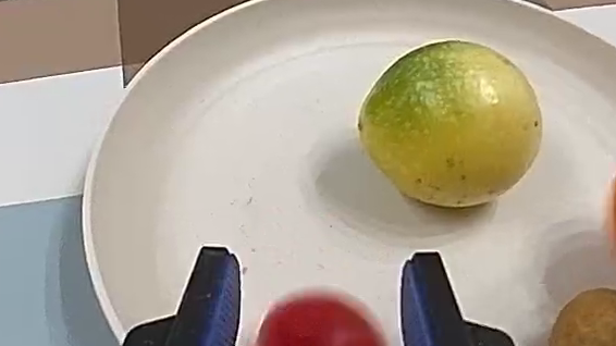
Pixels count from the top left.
What's the yellow-green fruit at <450, 123>'s width (metres)?
Answer: 0.048
hey which is further back, the yellow-green fruit at <450, 123> or the cream plate at <232, 143>
Answer: cream plate
In the actual world, the cream plate at <232, 143> is how far from the yellow-green fruit at <450, 123> (metres)?
Answer: 0.077
